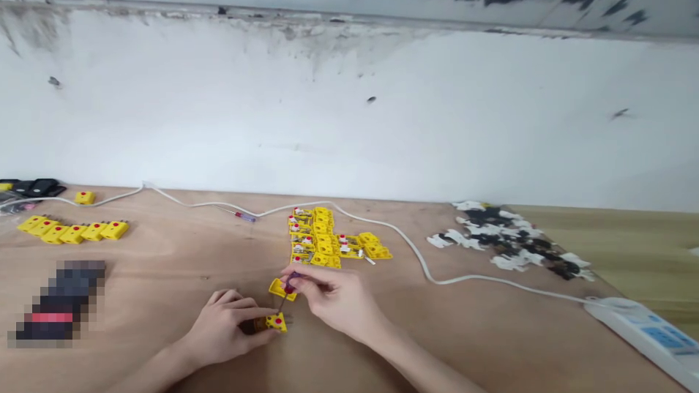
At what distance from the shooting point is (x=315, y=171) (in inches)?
24.17

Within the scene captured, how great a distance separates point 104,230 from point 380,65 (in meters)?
0.643

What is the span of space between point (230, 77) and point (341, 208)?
43.8cm

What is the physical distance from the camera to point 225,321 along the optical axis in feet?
0.819

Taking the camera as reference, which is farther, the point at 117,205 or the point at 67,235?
the point at 117,205

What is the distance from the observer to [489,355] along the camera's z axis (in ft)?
1.406

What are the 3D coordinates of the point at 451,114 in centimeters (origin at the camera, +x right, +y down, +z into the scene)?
(16.7, -19.3, 57.9)

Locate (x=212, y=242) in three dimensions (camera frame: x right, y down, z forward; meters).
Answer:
(-0.267, 0.121, 0.414)

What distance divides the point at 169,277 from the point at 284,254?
23.3cm

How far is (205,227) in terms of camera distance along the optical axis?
17.46 inches

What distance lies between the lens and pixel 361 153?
605mm

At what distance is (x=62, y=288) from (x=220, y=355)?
0.307 meters

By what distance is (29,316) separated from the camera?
6.51 inches

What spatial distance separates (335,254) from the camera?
0.492 m

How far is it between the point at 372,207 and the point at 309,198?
0.172 meters

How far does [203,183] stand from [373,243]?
449mm

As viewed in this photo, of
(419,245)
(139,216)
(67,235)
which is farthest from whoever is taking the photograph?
(419,245)

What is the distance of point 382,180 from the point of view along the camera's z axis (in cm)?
69.7

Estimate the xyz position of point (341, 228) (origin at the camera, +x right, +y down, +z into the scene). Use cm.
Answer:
(-1.5, 9.8, 57.5)

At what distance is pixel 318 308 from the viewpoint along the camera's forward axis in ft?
0.839

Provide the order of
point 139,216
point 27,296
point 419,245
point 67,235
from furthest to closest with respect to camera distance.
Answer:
point 419,245, point 139,216, point 67,235, point 27,296

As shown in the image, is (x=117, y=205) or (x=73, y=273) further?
(x=117, y=205)

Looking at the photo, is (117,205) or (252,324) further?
(117,205)
